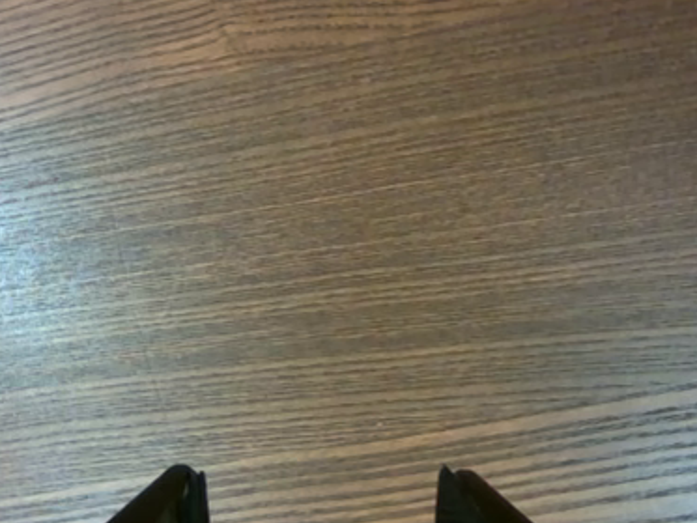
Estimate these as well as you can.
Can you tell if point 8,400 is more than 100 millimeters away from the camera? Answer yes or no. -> yes
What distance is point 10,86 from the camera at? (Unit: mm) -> 185 millimeters
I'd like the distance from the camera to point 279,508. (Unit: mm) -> 191 millimeters
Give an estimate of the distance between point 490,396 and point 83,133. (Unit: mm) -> 149 millimeters
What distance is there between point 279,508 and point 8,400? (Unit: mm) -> 95 millimeters
